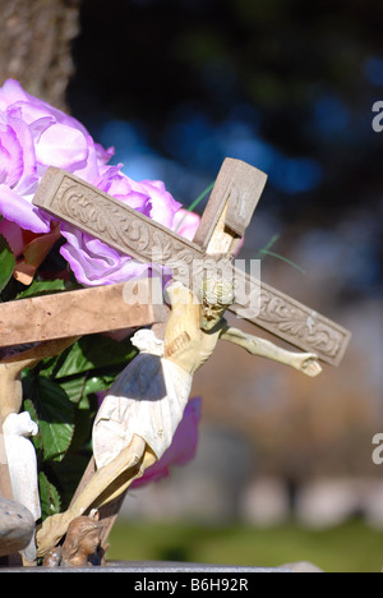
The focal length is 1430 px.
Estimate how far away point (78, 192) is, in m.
0.900
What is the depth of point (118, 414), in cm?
90.6
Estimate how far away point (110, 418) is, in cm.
90.4
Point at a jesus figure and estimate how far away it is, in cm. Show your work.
Pixel: (160, 394)
Edge pixels: (37, 544), (231, 286)
Apparent size = √((231 − 37)² + (544 − 286)²) = 323 px
Actual size ≈ 20.4 cm
Distance from the camera = focal length × actual size ÷ apparent size = 1430 × 20.4 ÷ 323 = 90.3 cm
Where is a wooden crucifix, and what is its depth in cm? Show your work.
Pixel: (184, 309)
Edge pixels: (115, 513), (226, 160)
Apparent size = √((226 − 115)² + (513 − 160)²) = 370 px
Actual size ≈ 24.1 cm
Distance from the camera = focal length × actual size ÷ apparent size = 1430 × 24.1 ÷ 370 = 93.1 cm
